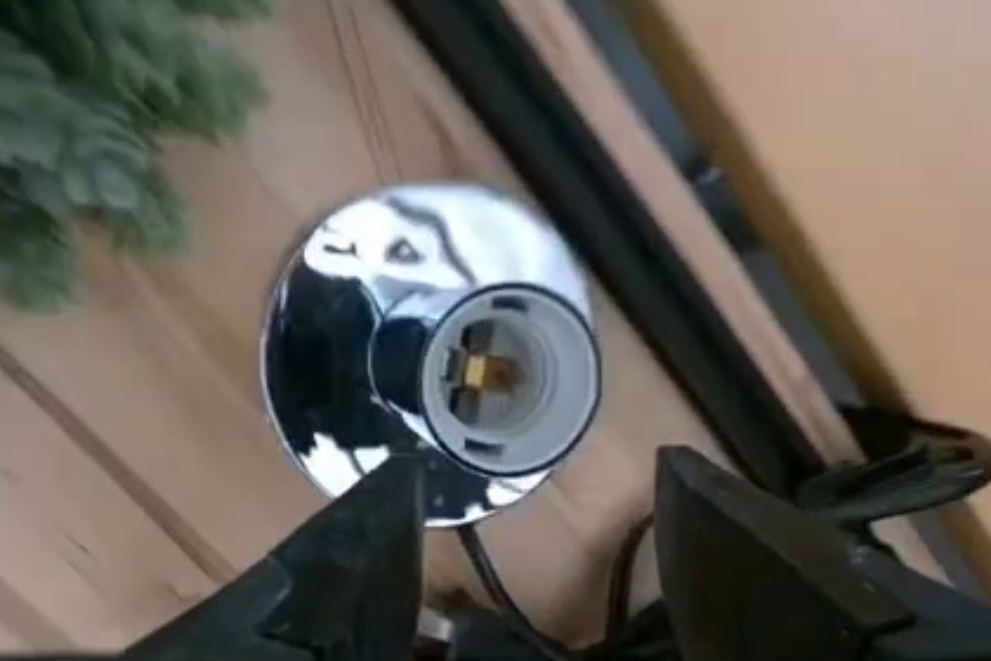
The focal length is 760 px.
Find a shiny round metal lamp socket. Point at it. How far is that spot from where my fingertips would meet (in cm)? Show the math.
Where the fingertips would meet: at (538, 492), depth ≈ 10.9 cm
Shiny round metal lamp socket: at (421, 258), depth ≈ 22.3 cm
Ahead = object depth - fingertip depth = 22.3 - 10.9 = 11.4 cm
Right of the fingertips ≈ -2.3 cm
Down from the fingertips ≈ -4.9 cm
Distance = √(ahead² + right² + down²) = √(11.4² + (-2.3)² + (-4.9)²) = 12.6 cm
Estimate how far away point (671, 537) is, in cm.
9.5
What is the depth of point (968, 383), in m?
0.300
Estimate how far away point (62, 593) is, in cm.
21.1
